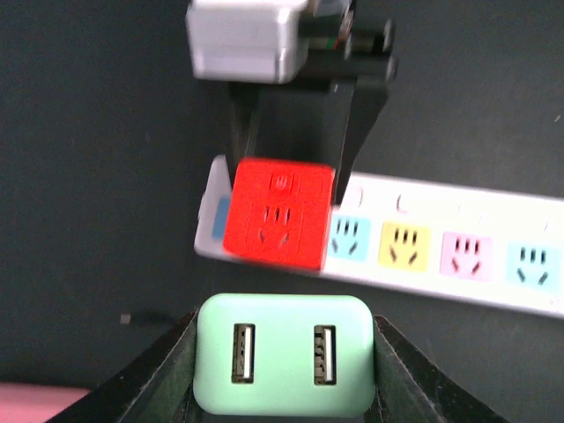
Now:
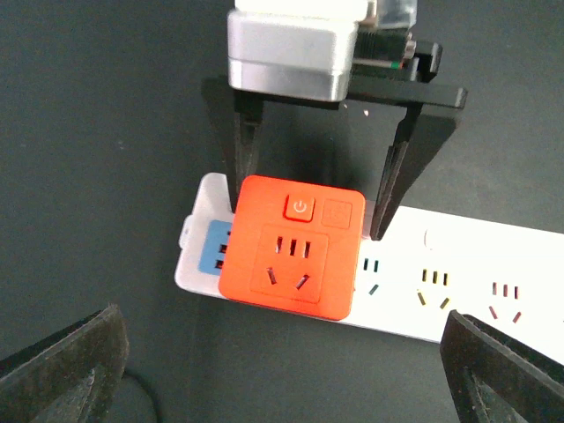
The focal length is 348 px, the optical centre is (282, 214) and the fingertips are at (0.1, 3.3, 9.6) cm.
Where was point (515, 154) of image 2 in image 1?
[494, 123]
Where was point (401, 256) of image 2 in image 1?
[376, 219]
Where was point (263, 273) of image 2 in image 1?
[255, 235]
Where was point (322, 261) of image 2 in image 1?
[299, 223]
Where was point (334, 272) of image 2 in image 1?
[309, 231]
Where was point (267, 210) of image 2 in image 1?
[256, 185]
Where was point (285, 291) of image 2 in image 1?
[272, 248]
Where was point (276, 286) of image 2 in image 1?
[265, 245]
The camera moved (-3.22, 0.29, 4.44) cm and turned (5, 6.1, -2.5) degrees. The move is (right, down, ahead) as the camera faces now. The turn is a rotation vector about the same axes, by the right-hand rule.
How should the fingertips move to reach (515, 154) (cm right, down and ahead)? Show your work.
In image 1: (494, 123)
Lens distortion: small
Without the rotation = (494, 123) rotated by (-5, -6.1, 2.5) degrees = (446, 167)
Parallax in x = 446 − 515 = -69 px
Pixels from centre = 446 − 282 = 164 px
Depth = (focal length × move right − pixels from centre × move ahead) / parallax = (348 × (-3.22) − 164 × 4.44) / (-69) = (-1120.56 − 728.16) / (-69) = -1848.72 / (-69) = 26.8 cm
Right of the camera ≈ 18.2 cm
Down from the camera ≈ -4.7 cm
Offset = (right, down, depth) − fingertips = (18.2, -4.7, 26.8) − (0.1, 3.3, 9.6) = (18.1, -8.0, 17.2) cm
Would the fingertips close on that exact spot? no
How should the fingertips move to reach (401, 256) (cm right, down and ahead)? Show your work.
In image 1: (376, 219)
Lens distortion: small
Without the rotation = (376, 219) rotated by (-5, -6.1, 2.5) degrees = (337, 252)
Parallax in x = 337 − 401 = -64 px
Pixels from centre = 337 − 282 = 55 px
Depth = (focal length × move right − pixels from centre × move ahead) / parallax = (348 × (-3.22) − 55 × 4.44) / (-64) = (-1120.56 − 244.2) / (-64) = -1364.76 / (-64) = 21.3 cm
Right of the camera = (x − centre x) × depth / focal length = (401 − 282) × 21.3 / 348 = 7.3 cm
Down from the camera = (y − centre y) × depth / focal length = (256 − 214) × 21.3 / 348 = 2.6 cm
Offset = (right, down, depth) − fingertips = (7.3, 2.6, 21.3) − (0.1, 3.3, 9.6) = (7.2, -0.7, 11.7) cm
Would the fingertips close on that exact spot? no
